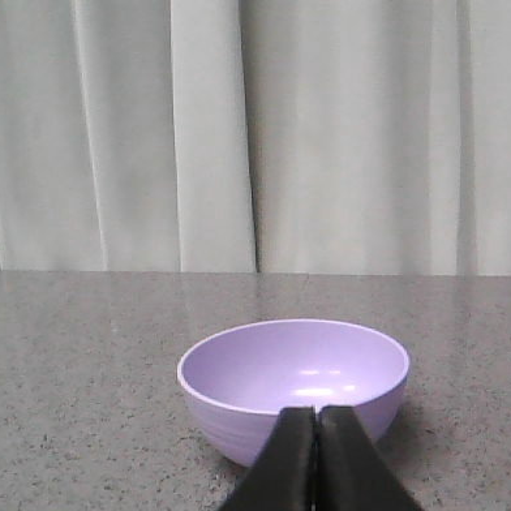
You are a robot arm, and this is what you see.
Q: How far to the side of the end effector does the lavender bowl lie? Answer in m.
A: 0.040 m left.
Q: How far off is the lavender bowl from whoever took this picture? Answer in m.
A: 0.418 m.
